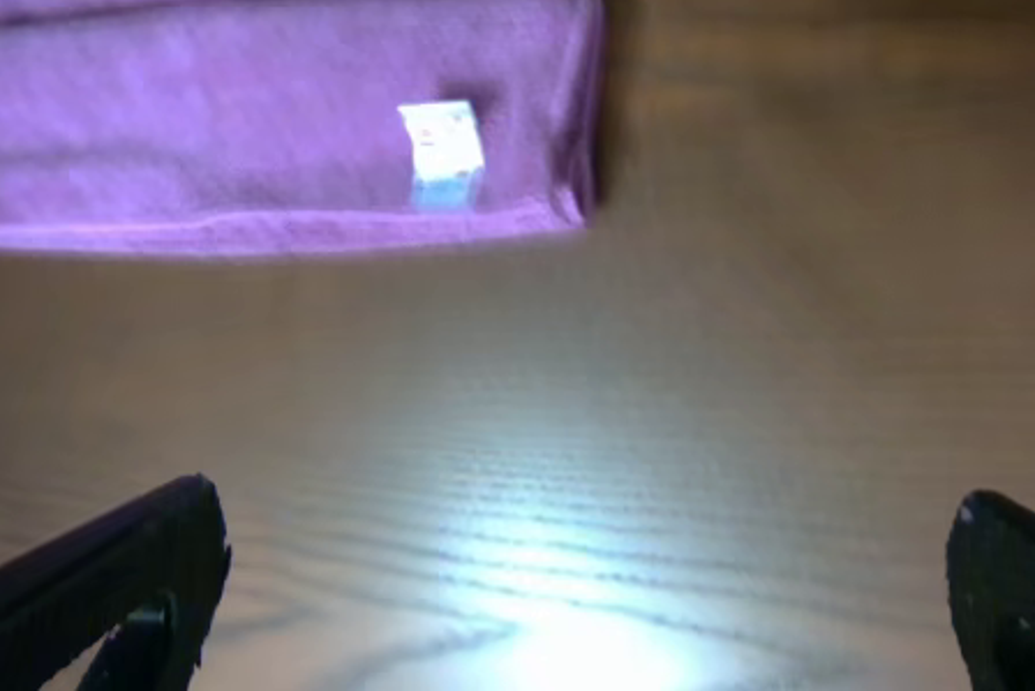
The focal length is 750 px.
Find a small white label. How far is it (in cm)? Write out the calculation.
Location: (440, 123)
Edge pixels: (437, 103), (453, 208)
Size in pixels = √((453 - 437)² + (208 - 103)²) = 106 px
True size ≈ 3.2 cm
Depth = focal length × true size / size in pixels = 750 × 3.2 / 106 = 22.6 cm
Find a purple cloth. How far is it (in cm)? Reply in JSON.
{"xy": [132, 105], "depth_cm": 27.0}
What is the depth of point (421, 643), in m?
0.270
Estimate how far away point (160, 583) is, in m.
0.083
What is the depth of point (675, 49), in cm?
24.4
